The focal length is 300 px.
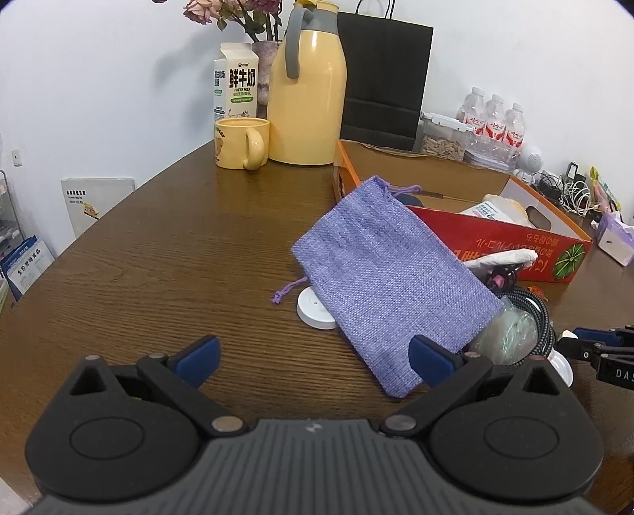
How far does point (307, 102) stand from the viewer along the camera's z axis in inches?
17.51

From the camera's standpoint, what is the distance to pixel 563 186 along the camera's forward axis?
60.1 centimetres

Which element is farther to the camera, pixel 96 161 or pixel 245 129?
pixel 96 161

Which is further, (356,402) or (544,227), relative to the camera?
(544,227)

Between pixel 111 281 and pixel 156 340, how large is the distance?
0.094m

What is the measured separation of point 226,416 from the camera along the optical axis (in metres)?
0.062

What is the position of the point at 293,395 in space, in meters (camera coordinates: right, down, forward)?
(-0.013, 0.080, 0.168)

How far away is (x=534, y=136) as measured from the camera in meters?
0.617

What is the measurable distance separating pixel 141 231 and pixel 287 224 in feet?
0.564

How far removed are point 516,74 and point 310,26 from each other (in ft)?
1.896

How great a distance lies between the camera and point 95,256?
250 millimetres

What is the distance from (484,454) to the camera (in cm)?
4.3

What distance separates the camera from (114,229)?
0.296 metres

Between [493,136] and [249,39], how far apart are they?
2.182ft

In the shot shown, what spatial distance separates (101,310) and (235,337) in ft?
0.400

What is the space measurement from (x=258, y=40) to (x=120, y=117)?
20.94 inches

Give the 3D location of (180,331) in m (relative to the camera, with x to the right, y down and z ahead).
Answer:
(-0.097, 0.049, 0.196)

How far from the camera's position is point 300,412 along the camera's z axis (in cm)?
15.9

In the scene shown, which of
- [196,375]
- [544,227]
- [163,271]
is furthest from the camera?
[544,227]

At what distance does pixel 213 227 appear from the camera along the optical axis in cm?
31.4

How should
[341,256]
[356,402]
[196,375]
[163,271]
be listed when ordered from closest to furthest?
[196,375], [356,402], [341,256], [163,271]

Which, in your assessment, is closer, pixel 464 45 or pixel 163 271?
pixel 163 271

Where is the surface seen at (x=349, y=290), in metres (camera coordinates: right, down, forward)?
(0.025, 0.019, 0.214)
